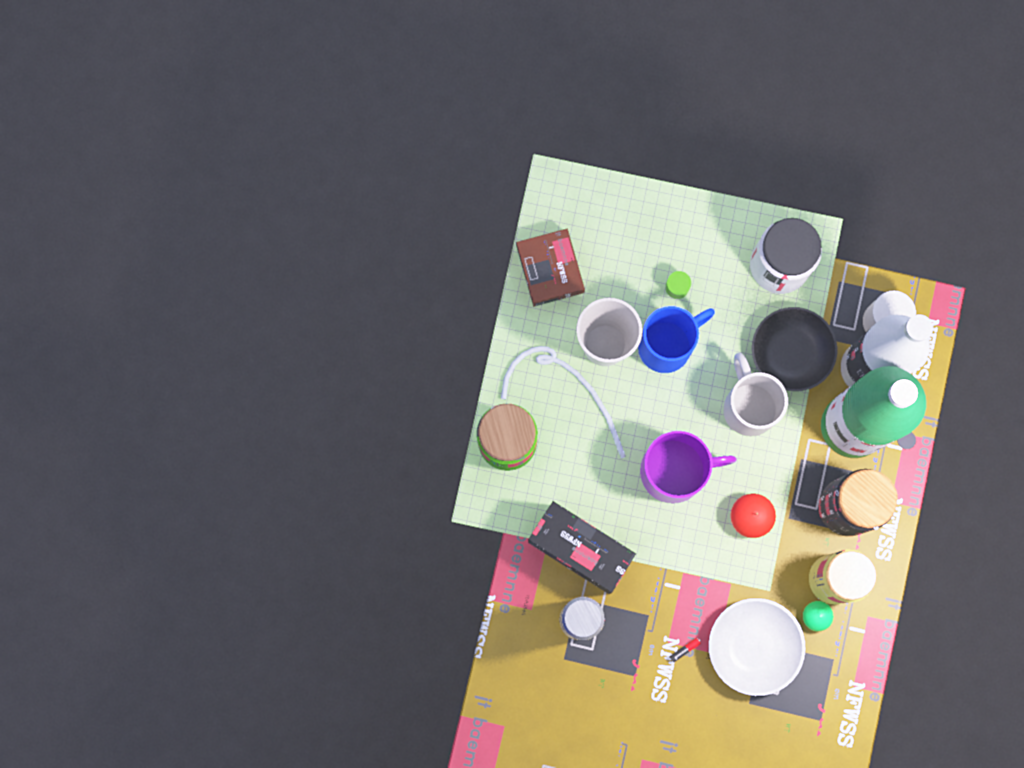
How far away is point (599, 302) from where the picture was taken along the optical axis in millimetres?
2225

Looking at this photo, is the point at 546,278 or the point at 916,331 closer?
the point at 916,331

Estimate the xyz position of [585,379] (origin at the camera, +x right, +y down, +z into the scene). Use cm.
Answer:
(9.9, -0.6, 232.4)

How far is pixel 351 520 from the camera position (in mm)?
2964

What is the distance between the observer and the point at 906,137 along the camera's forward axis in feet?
10.038

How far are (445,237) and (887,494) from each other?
113.2 cm

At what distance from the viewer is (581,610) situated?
2.146 metres

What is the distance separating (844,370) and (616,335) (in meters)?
0.308

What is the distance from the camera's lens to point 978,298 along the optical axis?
9.894 feet

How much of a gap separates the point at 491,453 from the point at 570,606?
0.718 ft

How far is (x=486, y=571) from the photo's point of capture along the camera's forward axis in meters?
2.950

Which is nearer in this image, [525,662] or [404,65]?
[525,662]

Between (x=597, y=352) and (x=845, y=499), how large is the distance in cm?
39.4

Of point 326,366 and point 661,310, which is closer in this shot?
point 661,310

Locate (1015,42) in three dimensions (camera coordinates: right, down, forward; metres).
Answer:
(0.901, -0.611, 3.084)

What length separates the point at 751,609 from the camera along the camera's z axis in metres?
2.263

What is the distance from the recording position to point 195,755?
9.538 feet
